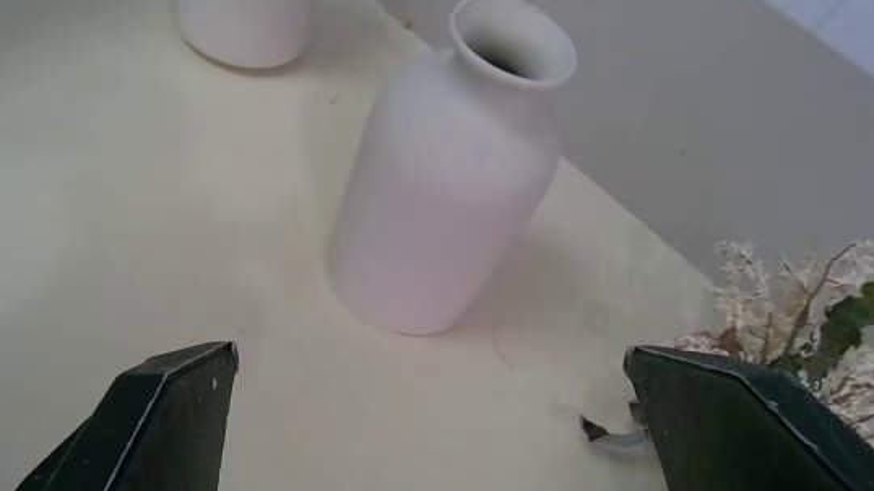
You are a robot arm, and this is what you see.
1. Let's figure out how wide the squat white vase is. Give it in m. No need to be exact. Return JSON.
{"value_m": 0.07}
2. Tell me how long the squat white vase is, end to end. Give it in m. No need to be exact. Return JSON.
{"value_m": 0.15}
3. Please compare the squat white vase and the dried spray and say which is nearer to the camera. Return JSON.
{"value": "squat white vase"}
